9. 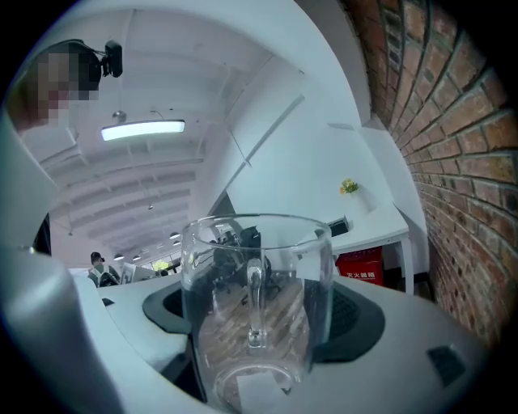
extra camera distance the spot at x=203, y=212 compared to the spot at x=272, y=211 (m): 2.3
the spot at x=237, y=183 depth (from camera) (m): 2.3
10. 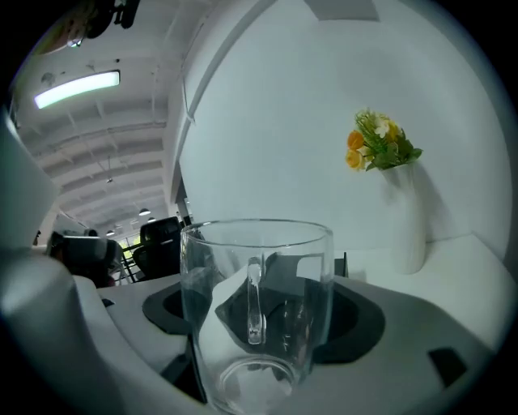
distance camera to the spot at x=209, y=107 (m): 0.8
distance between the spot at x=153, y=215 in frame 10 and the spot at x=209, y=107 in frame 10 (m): 6.3
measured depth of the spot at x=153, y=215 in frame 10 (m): 4.8
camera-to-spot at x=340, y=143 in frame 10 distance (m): 0.3
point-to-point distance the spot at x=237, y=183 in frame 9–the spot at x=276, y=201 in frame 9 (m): 1.0
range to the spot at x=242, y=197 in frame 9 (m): 2.3
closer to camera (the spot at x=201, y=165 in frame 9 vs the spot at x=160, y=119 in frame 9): spot at x=160, y=119 in frame 9
